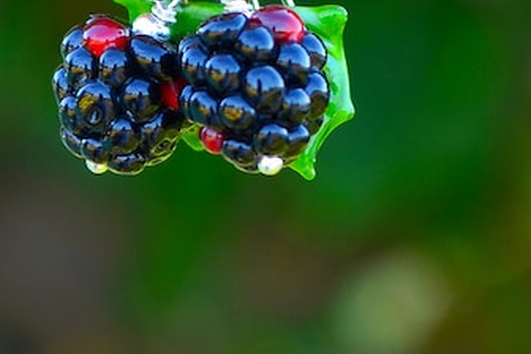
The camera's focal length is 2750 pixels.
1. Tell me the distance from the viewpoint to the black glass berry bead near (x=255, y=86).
About 23.1 cm.
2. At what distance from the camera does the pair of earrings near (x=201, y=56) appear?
About 23.4 cm.
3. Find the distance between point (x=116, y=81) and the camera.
About 24.0 cm.
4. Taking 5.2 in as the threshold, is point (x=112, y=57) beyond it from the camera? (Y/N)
Y.
